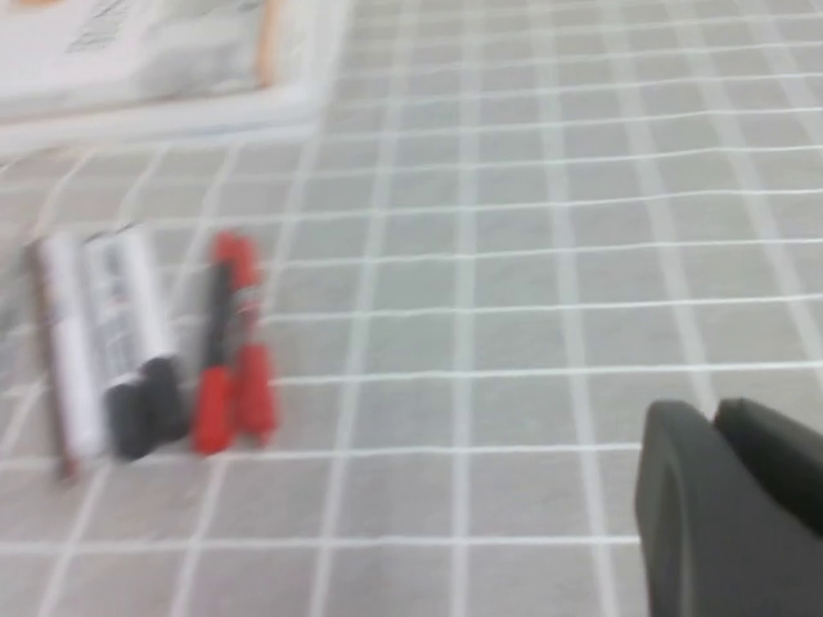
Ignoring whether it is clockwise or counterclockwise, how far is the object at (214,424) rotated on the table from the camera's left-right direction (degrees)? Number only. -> 82
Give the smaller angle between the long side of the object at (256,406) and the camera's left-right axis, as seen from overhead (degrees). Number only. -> 80
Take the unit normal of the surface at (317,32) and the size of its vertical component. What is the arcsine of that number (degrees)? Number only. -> 43
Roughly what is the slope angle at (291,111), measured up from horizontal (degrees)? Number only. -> 69
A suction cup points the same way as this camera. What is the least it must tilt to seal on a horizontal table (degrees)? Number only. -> 46
